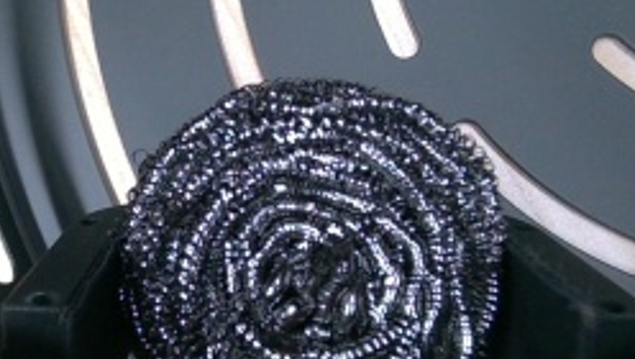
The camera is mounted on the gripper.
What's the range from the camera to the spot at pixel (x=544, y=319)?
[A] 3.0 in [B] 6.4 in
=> A
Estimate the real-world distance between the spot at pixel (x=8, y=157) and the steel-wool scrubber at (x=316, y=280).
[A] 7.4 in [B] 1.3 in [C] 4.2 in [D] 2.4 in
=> C
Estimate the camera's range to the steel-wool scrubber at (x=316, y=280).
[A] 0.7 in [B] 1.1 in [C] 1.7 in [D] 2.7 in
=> D
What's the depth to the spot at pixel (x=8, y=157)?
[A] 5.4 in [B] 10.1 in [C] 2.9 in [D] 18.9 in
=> A
